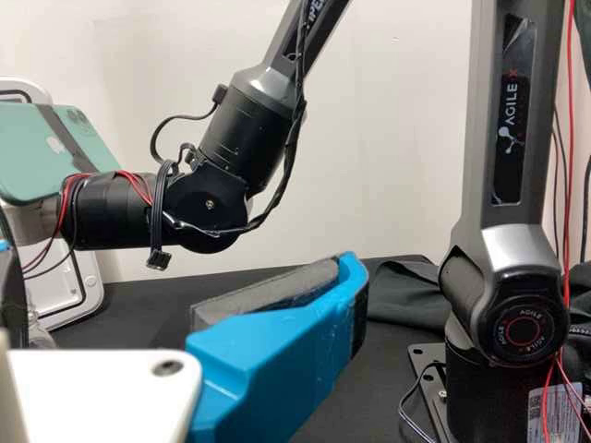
(1) how much further back is pixel (370, 247) compared to pixel (142, 21)
(1) 36.2 cm (2) 65.8 cm (3) 19.9 cm (4) 11.0 cm
Solution: (4)
(2) how much further back is pixel (148, 333) compared to pixel (559, 358)
(1) 29.5 cm (2) 15.7 cm (3) 8.3 cm
Solution: (1)
(3) how much further back is pixel (134, 327) compared to pixel (480, 284)
(1) 16.1 cm (2) 23.0 cm (3) 32.9 cm (4) 47.2 cm
Solution: (3)
(4) How much distance separates the camera from pixel (107, 39)?
(1) 107.8 cm (2) 65.2 cm
Solution: (2)
